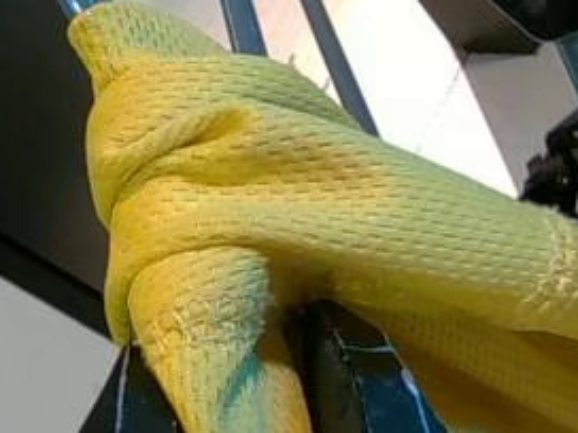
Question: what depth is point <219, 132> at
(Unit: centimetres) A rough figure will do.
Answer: 10

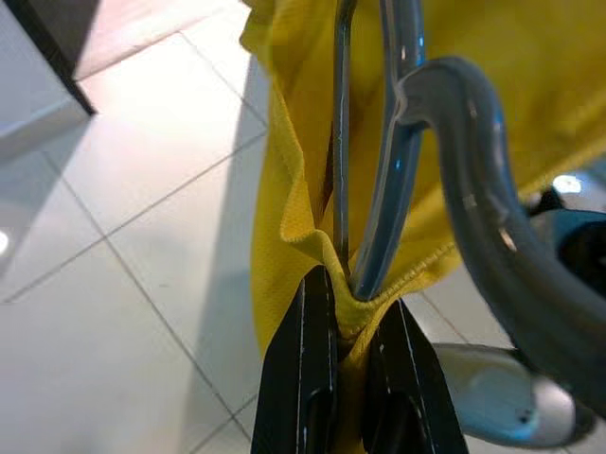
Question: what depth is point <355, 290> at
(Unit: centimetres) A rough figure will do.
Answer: 7

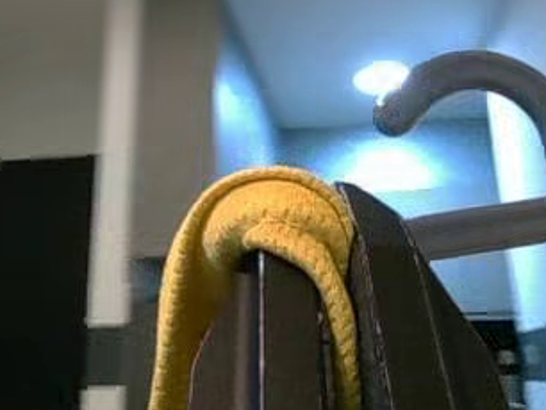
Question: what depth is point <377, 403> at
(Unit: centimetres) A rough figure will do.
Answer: 7

